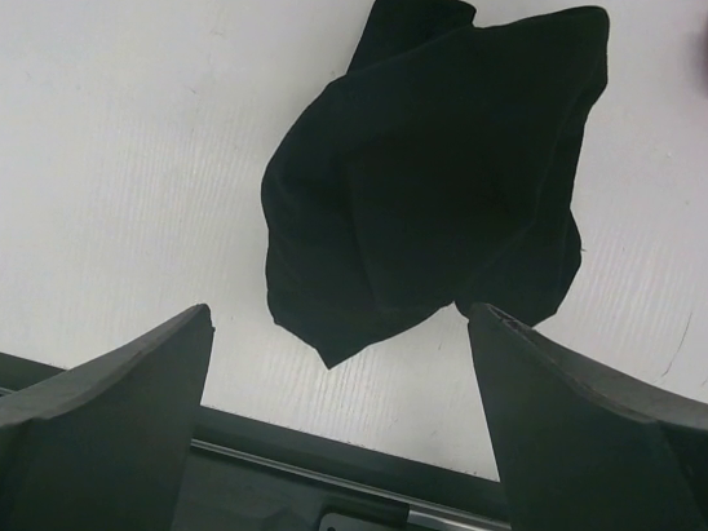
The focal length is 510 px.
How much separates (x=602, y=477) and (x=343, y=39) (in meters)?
0.328

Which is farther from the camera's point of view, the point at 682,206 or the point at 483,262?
the point at 682,206

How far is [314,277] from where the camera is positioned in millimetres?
287

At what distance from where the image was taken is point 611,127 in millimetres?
342

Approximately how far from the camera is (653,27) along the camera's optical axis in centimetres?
33.3

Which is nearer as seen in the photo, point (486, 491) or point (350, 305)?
point (350, 305)

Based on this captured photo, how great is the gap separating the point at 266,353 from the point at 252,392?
0.032 meters

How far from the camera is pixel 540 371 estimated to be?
0.326ft

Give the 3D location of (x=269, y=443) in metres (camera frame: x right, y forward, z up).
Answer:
(-0.065, 0.384, -0.136)

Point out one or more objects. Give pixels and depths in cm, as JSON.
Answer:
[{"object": "black rail", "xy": [355, 482], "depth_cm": 38.5}, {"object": "black t-shirt", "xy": [433, 185], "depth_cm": 24.0}]

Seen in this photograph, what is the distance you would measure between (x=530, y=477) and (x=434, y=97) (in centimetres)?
18.2

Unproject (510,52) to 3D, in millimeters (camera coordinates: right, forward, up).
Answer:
(74, 235, 100)

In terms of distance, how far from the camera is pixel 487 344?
13.6 cm

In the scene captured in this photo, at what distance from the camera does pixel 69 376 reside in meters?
0.091

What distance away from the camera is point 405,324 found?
0.330 metres

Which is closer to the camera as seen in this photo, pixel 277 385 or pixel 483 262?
pixel 483 262

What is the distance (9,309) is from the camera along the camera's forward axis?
37.6 centimetres

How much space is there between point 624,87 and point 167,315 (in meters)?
0.359
